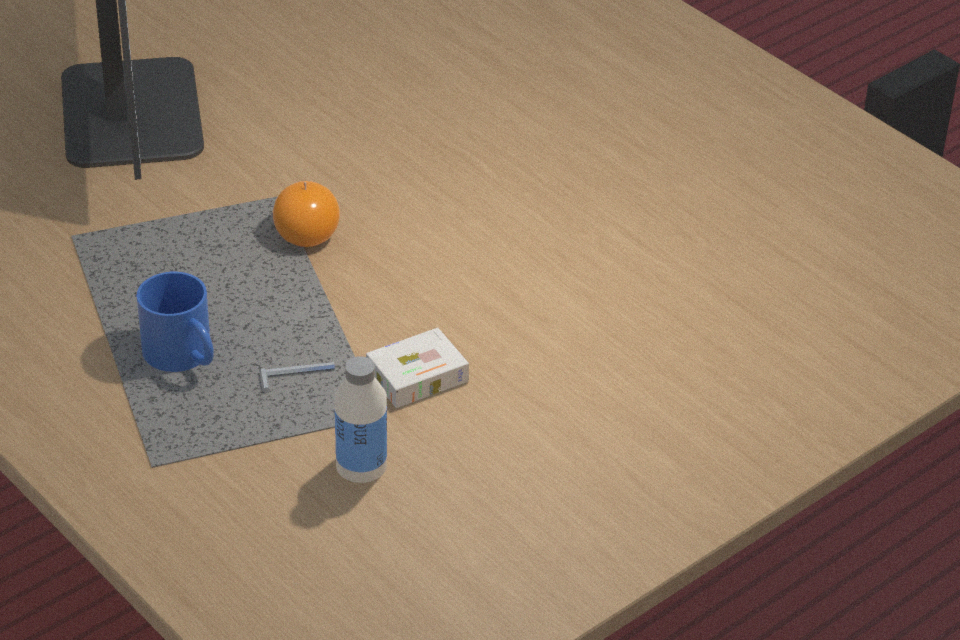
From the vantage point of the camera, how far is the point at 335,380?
248.9 centimetres

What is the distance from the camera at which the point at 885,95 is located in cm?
349.6

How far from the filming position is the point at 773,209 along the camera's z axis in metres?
2.748

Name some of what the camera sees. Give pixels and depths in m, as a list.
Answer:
- box [419, 367]: 2.470 m
- hex key [291, 370]: 2.491 m

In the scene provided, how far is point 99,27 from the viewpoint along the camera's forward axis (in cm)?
275.0

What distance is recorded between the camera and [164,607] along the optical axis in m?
2.230

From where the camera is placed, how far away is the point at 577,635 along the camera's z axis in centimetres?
221.4

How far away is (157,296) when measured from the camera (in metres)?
2.510

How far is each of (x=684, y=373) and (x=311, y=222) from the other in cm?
46.8

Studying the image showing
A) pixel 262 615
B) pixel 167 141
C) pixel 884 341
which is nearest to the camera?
pixel 262 615

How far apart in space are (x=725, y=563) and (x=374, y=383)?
1176mm

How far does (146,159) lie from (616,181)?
57.8cm

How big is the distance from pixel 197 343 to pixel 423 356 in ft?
0.814

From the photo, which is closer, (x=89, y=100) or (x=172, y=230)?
(x=172, y=230)

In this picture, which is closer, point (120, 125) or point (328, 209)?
point (328, 209)

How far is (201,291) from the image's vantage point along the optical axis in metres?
2.492

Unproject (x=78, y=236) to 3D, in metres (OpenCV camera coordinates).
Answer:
(-0.474, -0.099, 2.674)

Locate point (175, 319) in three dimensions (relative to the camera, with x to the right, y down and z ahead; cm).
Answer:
(-32.9, -0.1, 244.6)
